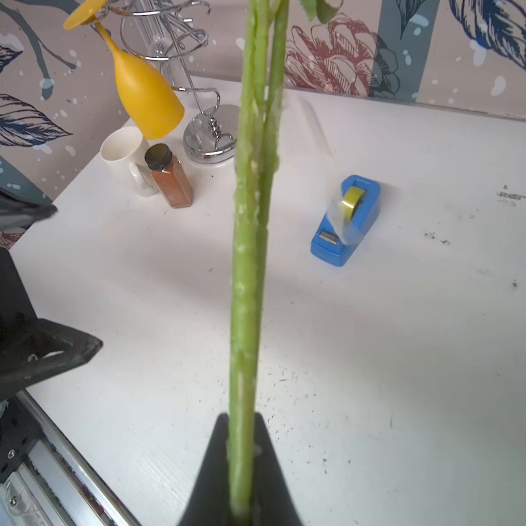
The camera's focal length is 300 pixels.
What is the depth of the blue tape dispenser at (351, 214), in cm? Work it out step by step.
True span ~ 12.5 cm
Opposite edges: (326, 262), (370, 180)
Span in the image = sqrt((370 - 326)**2 + (262 - 180)**2) = 93 px
Depth = focal length * true span / span in the image = 300 * 12.5 / 93 = 40.3 cm
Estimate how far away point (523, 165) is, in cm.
42.2
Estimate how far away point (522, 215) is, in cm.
39.0
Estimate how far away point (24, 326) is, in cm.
18.2
